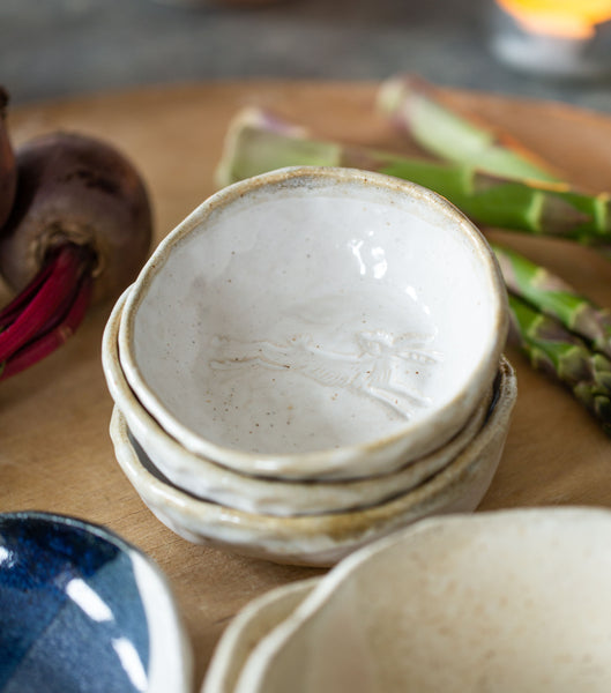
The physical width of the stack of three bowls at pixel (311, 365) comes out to 3in.
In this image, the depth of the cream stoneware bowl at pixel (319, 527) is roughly 9in.
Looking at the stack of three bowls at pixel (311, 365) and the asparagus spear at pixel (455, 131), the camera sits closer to the stack of three bowls.
